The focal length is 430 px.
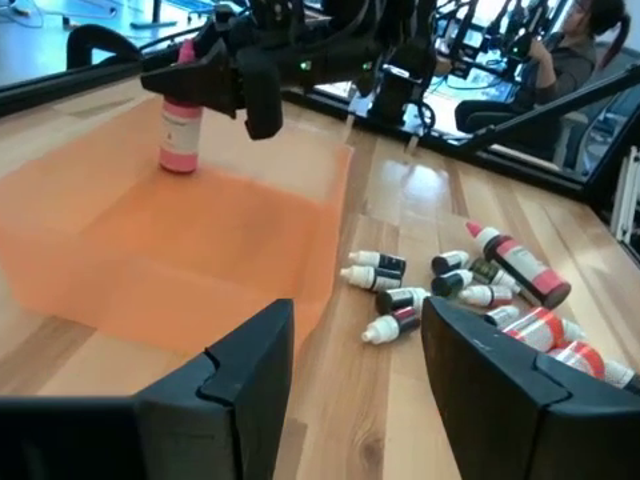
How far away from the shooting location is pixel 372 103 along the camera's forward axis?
72.8 centimetres

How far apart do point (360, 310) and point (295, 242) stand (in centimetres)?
9.0

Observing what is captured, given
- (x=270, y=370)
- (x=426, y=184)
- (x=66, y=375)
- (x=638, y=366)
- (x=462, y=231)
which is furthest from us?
(x=426, y=184)

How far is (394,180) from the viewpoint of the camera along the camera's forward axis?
0.558 metres

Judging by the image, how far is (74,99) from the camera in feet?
1.606

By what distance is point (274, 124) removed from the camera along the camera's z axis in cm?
33.3

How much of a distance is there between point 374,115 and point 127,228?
0.478 meters

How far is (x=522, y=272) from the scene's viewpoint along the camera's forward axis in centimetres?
39.5

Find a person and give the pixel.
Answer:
(572,54)

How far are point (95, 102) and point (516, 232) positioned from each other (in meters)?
0.525

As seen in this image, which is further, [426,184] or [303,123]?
[303,123]

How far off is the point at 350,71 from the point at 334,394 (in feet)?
0.916

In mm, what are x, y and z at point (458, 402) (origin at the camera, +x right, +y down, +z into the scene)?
(27, 32, 83)

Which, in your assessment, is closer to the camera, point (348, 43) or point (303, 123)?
point (348, 43)

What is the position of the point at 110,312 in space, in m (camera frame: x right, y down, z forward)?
(-0.115, 0.040, 0.235)

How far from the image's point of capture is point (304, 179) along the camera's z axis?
461 millimetres

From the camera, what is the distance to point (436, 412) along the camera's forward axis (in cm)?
26.6

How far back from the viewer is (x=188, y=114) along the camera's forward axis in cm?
38.1
